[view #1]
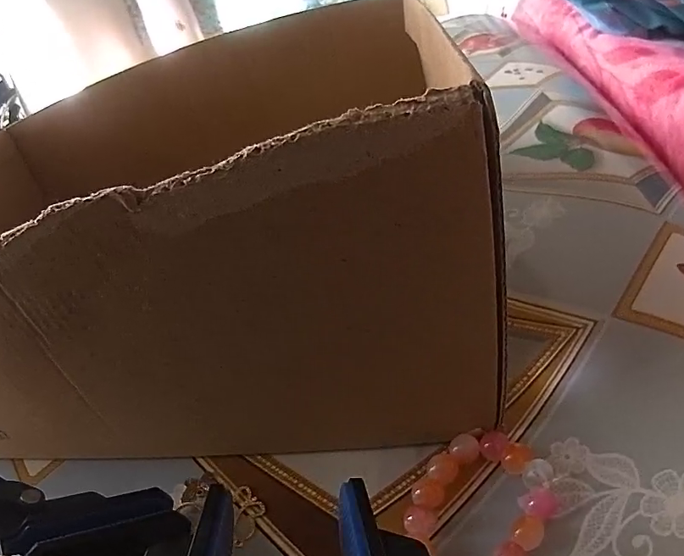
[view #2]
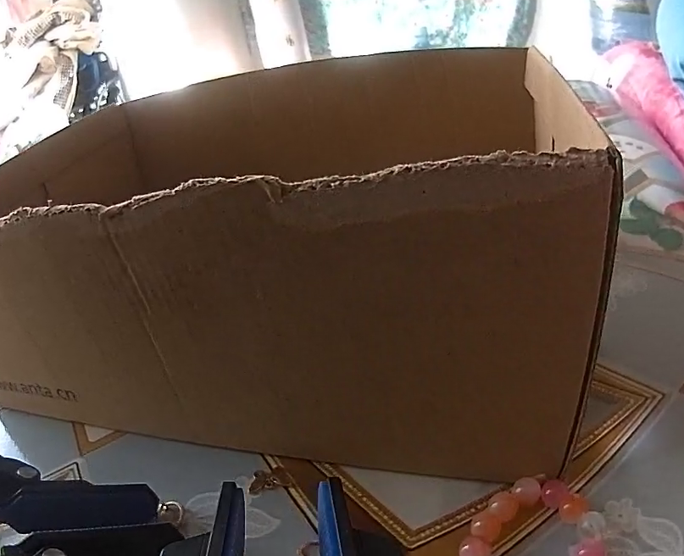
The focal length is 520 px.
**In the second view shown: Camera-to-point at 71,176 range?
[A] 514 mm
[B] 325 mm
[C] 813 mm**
B

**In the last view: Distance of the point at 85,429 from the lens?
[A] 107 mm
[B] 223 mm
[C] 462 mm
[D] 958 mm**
B

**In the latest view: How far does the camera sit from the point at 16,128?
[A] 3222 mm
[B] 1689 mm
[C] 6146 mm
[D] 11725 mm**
B

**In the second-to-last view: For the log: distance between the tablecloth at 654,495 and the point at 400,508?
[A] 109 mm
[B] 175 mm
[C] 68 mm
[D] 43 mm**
C

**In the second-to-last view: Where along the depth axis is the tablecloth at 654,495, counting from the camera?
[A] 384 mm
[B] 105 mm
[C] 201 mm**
B

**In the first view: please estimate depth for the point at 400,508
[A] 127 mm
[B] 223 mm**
A

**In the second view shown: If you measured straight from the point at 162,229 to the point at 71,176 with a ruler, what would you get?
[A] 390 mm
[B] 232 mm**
B

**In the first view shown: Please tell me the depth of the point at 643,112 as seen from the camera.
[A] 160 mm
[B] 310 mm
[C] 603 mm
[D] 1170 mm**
B

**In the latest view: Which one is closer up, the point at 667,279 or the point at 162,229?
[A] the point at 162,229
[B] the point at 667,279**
A

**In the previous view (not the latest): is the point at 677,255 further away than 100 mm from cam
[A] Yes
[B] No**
A

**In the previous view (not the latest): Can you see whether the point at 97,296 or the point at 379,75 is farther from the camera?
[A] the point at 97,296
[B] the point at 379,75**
B

